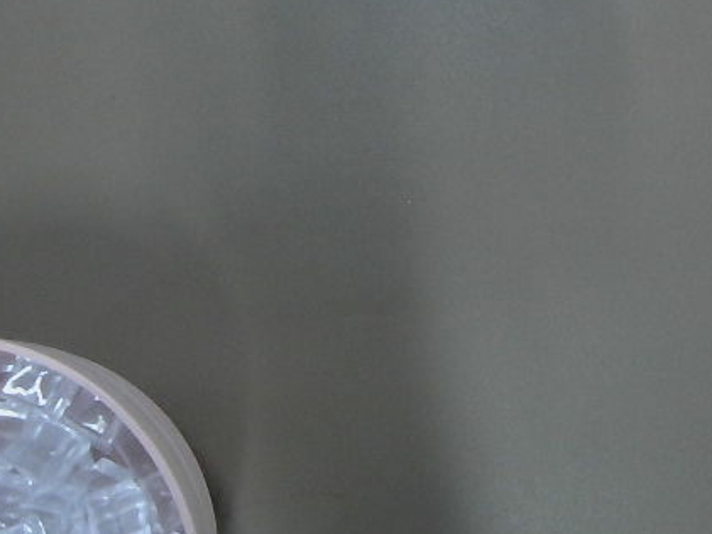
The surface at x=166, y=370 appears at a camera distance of 406 mm.
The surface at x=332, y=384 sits 393 mm from the camera.
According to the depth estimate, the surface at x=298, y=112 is 392 mm from the camera.
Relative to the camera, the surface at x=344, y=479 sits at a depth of 394 mm.
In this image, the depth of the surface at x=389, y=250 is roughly 387 mm.
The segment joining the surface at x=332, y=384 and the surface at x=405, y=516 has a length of 73 mm.
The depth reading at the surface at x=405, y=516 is 390 mm.
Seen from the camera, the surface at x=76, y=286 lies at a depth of 411 mm.
